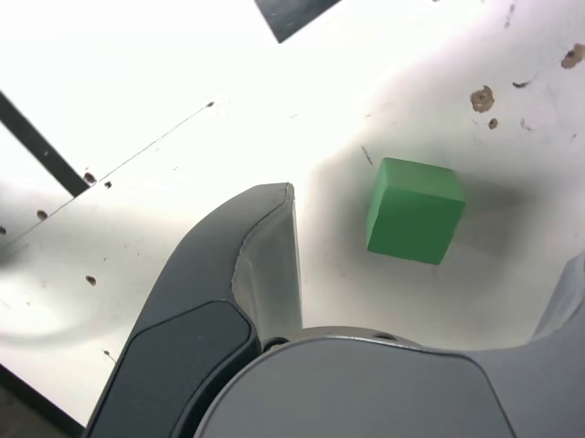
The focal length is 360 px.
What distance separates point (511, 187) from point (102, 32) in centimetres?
24.5

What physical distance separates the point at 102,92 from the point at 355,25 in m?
0.153

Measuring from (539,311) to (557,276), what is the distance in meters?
0.031

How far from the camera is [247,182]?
0.753 ft

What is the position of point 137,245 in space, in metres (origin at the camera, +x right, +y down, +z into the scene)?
(-0.118, 0.020, 0.276)

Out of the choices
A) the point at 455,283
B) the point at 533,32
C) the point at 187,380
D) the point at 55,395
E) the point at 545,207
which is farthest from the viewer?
the point at 55,395

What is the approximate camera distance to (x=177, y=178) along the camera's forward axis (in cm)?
23.8

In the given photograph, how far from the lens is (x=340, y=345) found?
0.060 metres

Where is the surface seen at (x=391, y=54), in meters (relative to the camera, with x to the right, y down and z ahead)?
(0.051, -0.083, 0.177)

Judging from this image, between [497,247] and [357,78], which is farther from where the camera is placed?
[497,247]

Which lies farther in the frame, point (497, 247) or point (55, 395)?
point (55, 395)

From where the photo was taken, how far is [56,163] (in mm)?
250

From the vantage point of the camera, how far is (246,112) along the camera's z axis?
0.206m

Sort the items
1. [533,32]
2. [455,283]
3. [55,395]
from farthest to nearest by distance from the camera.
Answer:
[55,395] > [455,283] > [533,32]

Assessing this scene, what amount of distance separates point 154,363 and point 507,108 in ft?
0.644

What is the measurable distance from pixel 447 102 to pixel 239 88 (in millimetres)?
112

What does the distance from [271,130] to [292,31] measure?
0.174 ft

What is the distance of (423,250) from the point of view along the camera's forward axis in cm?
18.4

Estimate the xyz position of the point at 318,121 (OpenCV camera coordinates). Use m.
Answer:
(0.016, -0.055, 0.201)

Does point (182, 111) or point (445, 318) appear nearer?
point (182, 111)

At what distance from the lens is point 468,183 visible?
8.02 inches

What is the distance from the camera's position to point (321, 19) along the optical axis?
17.5cm

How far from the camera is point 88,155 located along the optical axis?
241 mm
